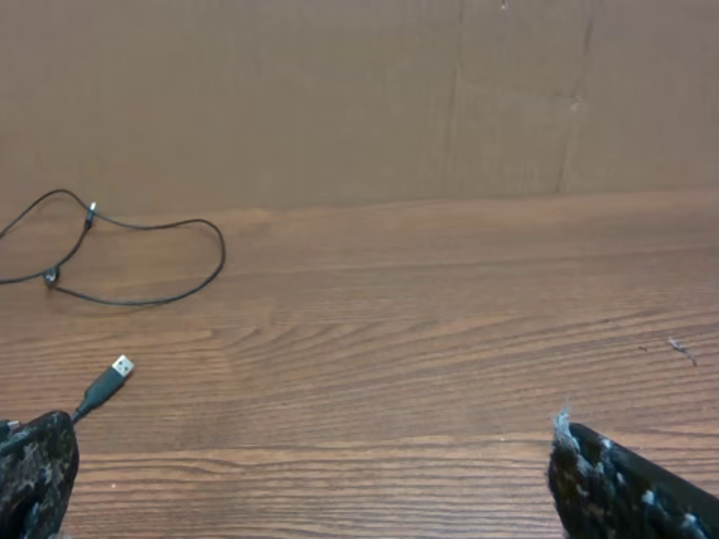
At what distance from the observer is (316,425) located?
310 mm

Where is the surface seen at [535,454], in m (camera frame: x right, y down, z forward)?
(0.103, 0.109, 0.293)

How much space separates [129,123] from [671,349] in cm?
57.6

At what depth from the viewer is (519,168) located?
24.52 inches

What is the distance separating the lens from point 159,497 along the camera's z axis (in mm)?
263

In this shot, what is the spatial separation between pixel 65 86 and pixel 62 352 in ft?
1.074

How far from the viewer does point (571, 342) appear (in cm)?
38.2

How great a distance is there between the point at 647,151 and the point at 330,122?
39.5 centimetres

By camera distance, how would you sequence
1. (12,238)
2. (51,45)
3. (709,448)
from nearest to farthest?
(709,448) → (51,45) → (12,238)

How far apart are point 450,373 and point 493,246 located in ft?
0.683

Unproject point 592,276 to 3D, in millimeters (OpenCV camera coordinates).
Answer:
(213, 6, 464)

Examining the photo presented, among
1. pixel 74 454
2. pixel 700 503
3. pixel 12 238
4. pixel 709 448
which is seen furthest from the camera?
pixel 12 238

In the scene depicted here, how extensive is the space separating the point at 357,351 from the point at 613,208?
39.5 cm

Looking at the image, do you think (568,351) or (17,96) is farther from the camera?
(17,96)

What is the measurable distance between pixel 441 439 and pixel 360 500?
6.5cm

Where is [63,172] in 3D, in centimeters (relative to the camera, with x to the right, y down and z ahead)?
(-36.5, -11.9, 57.0)

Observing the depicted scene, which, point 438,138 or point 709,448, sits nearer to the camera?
point 709,448

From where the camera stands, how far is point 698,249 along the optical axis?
508mm

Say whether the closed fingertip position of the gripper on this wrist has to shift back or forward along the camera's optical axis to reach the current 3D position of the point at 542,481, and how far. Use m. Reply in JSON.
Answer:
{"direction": "forward", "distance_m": 0.182}

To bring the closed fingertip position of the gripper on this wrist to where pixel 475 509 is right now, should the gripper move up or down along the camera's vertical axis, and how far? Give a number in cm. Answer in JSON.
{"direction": "down", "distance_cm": 9.3}

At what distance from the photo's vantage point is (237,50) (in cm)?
52.3

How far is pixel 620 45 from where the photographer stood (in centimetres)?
56.3

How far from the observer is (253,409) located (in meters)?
0.322

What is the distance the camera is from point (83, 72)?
51.7cm

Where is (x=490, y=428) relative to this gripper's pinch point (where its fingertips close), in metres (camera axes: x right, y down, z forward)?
(0.089, 0.065, 0.214)

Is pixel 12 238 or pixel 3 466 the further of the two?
pixel 12 238

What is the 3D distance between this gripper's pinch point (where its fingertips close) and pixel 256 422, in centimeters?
23.4
